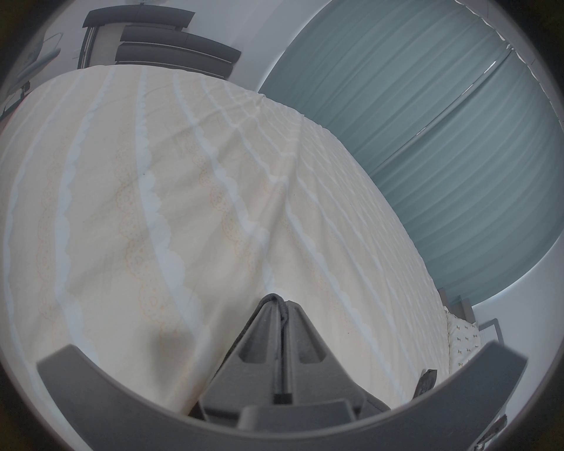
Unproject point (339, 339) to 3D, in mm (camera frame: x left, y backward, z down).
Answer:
(-61, -133, 122)

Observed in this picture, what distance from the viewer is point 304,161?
0.322m

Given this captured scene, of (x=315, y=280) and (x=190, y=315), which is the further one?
(x=315, y=280)

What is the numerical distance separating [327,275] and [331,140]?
817 mm

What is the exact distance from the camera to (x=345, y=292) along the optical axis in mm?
178

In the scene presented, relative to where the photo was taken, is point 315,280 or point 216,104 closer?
point 315,280

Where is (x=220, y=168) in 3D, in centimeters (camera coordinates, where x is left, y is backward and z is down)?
(7.0, -16.3, -6.6)

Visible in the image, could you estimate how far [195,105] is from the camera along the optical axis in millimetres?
206

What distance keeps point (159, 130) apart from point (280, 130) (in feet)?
0.923

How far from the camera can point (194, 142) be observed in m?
0.160

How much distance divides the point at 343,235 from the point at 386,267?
16.7cm

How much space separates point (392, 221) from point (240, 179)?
29.13 inches

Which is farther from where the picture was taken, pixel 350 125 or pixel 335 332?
pixel 350 125

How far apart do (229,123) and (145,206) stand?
21.7 centimetres

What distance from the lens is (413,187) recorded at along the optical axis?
3.109 ft

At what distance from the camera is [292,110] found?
1.967 feet

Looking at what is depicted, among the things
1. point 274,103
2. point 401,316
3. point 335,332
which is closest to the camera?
point 335,332

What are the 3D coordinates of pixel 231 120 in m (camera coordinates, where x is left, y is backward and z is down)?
(0.092, -0.242, -0.194)

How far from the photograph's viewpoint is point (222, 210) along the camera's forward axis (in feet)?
0.449

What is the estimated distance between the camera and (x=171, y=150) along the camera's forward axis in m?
0.135

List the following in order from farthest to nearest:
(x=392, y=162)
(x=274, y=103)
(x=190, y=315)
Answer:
(x=392, y=162), (x=274, y=103), (x=190, y=315)

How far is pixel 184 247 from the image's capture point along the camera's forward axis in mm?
100

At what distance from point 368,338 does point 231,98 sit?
55.2 cm
